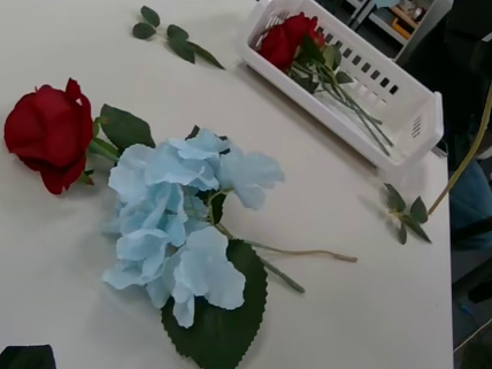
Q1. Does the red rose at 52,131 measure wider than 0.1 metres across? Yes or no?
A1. No

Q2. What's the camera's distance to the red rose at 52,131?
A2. Approximately 35 centimetres.

